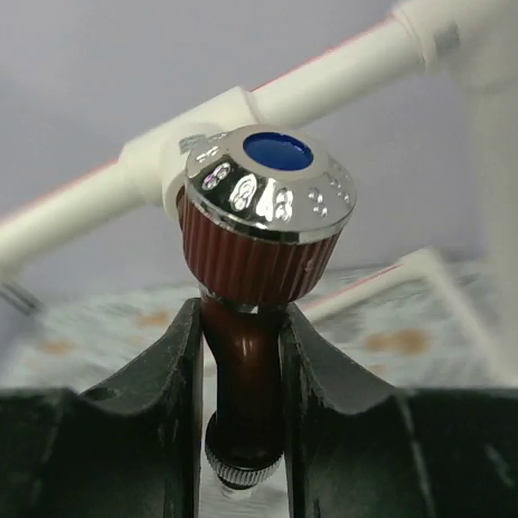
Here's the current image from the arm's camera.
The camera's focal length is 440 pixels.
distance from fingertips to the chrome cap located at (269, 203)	6 centimetres
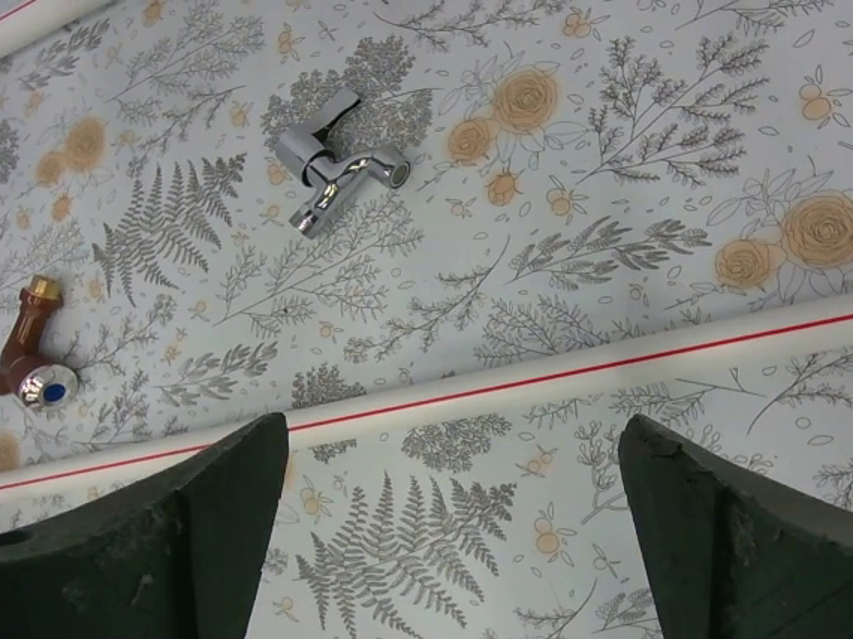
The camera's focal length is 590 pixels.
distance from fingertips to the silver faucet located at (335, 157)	29 centimetres
